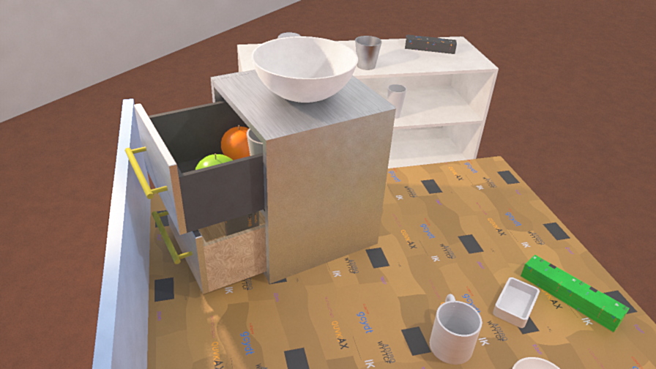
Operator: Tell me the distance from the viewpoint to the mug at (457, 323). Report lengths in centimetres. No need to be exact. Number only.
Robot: 96
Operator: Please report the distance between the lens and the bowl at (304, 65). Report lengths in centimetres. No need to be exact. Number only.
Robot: 104
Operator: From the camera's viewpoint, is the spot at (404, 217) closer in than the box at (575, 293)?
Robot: No.
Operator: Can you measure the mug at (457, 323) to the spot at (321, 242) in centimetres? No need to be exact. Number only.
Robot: 30
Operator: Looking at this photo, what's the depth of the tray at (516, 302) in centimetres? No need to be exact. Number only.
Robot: 103
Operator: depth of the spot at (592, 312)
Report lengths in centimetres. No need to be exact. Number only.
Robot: 100
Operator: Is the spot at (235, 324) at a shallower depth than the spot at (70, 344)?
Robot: Yes.
